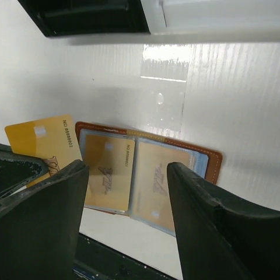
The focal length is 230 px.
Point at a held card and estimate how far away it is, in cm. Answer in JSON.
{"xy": [42, 140], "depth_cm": 19.3}
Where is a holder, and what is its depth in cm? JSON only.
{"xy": [211, 161], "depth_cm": 21.4}
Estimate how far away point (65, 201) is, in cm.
10.2
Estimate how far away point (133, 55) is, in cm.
23.5
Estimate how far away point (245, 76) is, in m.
0.192
